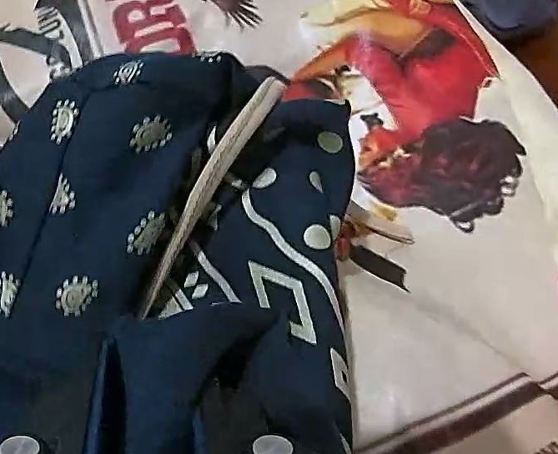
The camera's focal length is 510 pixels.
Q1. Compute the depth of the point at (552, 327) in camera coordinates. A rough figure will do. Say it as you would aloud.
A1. twenty-one centimetres

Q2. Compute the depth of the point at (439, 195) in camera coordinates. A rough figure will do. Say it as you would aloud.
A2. twenty-four centimetres

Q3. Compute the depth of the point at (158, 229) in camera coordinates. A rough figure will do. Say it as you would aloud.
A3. thirteen centimetres

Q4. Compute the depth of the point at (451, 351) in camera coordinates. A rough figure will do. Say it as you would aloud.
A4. seventeen centimetres

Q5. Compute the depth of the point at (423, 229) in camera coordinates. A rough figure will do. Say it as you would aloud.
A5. twenty-four centimetres

